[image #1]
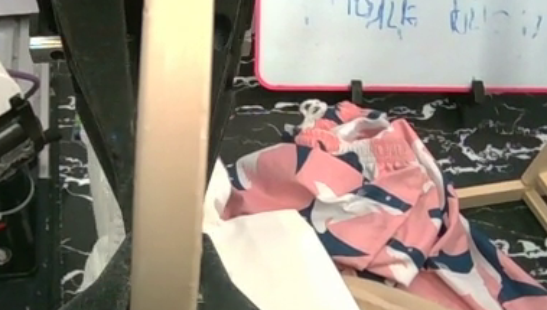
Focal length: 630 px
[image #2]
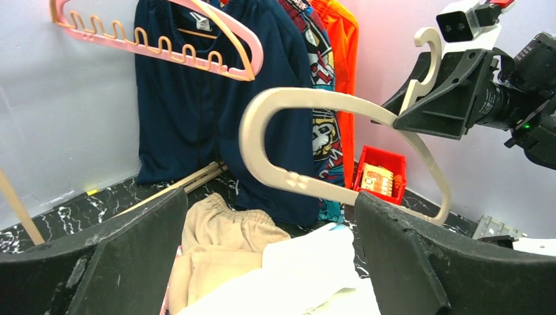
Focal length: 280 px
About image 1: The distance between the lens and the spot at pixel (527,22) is 817 millimeters.
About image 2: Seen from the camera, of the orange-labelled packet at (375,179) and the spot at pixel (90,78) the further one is the orange-labelled packet at (375,179).
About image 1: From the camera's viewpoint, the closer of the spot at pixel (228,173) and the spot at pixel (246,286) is the spot at pixel (246,286).
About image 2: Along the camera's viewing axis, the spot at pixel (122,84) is 662 millimeters out.
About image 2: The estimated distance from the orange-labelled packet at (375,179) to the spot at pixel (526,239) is 350 millimeters.
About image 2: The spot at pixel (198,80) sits 622 millimeters from the camera.
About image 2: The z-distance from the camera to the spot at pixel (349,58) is 606 millimeters.
